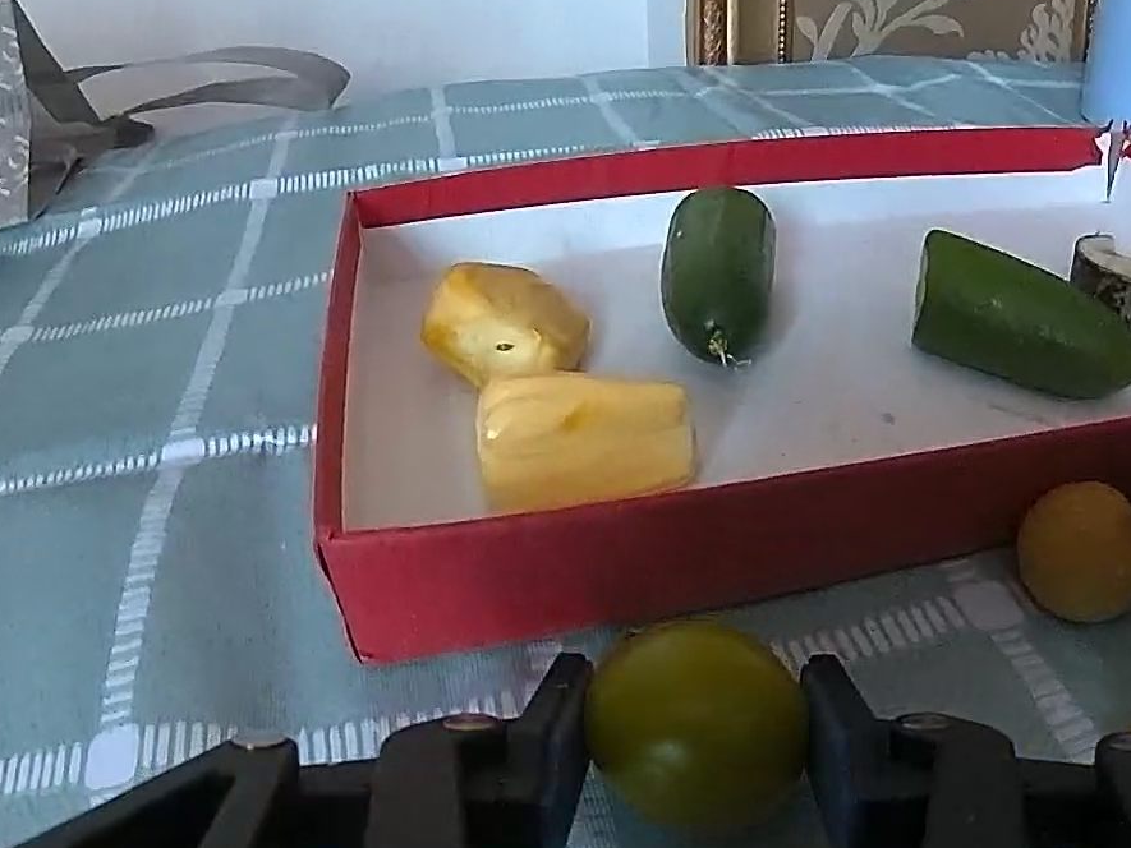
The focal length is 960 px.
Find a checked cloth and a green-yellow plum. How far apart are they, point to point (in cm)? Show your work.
Checked cloth: at (5, 493), depth ≈ 21.7 cm
Green-yellow plum: at (698, 726), depth ≈ 12.6 cm
Difference in the image plane ≈ 19.5 cm
Depth difference = 21.7 - 12.6 = 9.1 cm
Distance = sqrt(difference in the image plane^2 + depth difference^2) = sqrt(19.5^2 + 9.1^2) = 21.5 cm
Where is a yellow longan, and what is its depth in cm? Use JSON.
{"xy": [1088, 551], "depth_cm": 18.0}
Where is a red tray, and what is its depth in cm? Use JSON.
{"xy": [657, 551], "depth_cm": 17.6}
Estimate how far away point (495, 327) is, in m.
0.242
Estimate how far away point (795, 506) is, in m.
0.178
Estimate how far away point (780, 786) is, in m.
0.130
